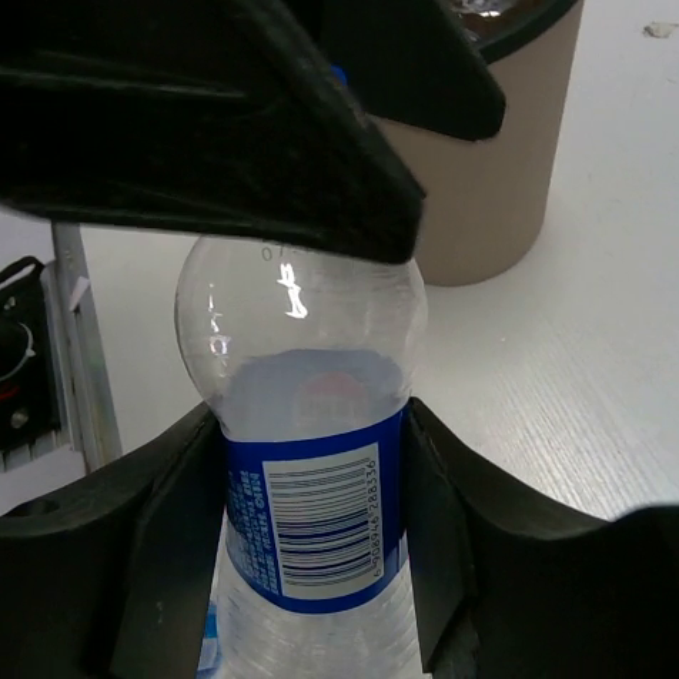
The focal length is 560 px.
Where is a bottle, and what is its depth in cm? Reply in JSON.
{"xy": [300, 340], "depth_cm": 11.8}
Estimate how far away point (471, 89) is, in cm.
15.0
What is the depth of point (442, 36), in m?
0.14
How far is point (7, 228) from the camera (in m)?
0.69
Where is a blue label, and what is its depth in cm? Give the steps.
Position in the image: (315, 532)
Opposite edges: (228, 512), (398, 512)
Apparent size = 398 - 228 = 170 px
Actual size ~ 4.0 cm
Depth = focal length * actual size / apparent size = 560 * 4.0 / 170 = 13.2 cm
